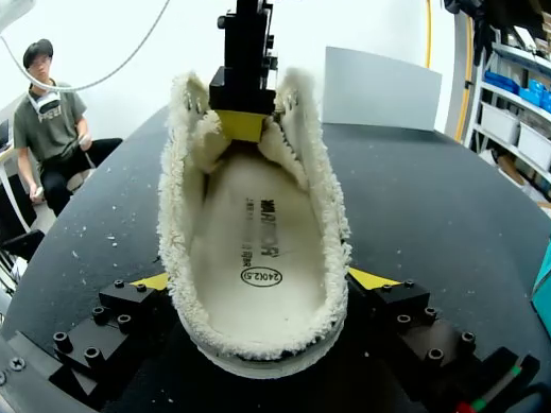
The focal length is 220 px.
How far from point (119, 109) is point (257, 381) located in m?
1.77

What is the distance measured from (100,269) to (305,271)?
13.5cm

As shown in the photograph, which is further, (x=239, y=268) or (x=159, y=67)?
(x=159, y=67)

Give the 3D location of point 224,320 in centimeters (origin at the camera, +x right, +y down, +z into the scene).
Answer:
(-1.7, 3.9, 6.9)

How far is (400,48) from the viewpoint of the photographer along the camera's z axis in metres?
1.09

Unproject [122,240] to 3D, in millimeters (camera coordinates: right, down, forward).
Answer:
(-114, 27, 139)

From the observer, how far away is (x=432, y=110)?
37.4cm

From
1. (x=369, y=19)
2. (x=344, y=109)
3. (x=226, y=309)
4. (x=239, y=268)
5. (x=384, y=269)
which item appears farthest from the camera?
(x=369, y=19)

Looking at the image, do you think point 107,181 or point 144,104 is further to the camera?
point 144,104

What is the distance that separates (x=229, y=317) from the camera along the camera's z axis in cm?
7.0

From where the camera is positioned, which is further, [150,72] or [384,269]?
[150,72]

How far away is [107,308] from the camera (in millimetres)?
59

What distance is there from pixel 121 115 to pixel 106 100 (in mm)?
180

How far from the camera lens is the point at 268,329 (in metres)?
0.07

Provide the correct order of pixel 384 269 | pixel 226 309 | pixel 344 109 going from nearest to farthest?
1. pixel 226 309
2. pixel 384 269
3. pixel 344 109

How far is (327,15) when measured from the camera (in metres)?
1.09

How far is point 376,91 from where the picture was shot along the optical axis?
34.6 cm

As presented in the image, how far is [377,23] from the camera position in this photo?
1.05 m

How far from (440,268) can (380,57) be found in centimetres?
36.4

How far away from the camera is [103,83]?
1.06m

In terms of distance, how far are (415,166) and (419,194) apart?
7.6 cm

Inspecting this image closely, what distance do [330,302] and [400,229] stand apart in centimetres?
11.7

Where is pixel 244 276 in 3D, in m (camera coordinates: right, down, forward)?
(-0.013, 0.030, 0.091)
